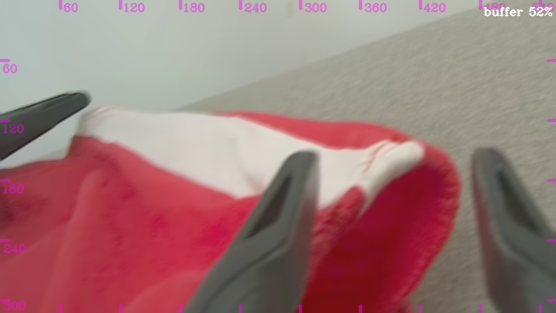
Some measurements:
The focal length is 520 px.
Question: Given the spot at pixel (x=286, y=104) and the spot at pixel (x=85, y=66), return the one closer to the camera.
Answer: That's the spot at pixel (x=286, y=104).

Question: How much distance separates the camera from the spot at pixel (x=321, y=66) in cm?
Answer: Somewhere near 36 cm.

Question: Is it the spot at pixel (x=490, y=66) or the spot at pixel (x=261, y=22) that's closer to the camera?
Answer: The spot at pixel (x=490, y=66).

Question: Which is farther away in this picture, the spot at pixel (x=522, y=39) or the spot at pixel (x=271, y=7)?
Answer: The farther one is the spot at pixel (x=271, y=7).

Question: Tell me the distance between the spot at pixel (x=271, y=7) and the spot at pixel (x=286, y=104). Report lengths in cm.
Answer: approx 26 cm

